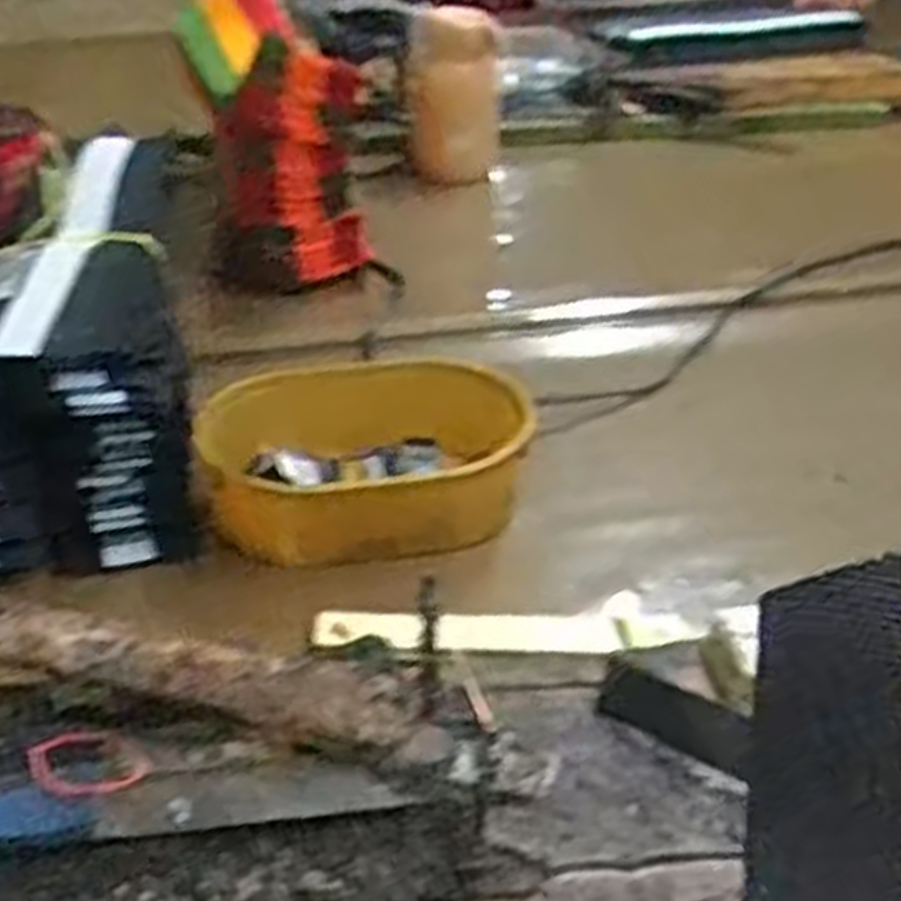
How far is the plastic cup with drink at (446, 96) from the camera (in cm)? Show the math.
Edges: (452, 5), (452, 186)
True size ≈ 16.4 cm
Size in pixels = 186 − 5 = 181 px
Focal length ≈ 1280 px
Depth = focal length × true size / size in pixels = 1280 × 16.4 / 181 = 116.0 cm
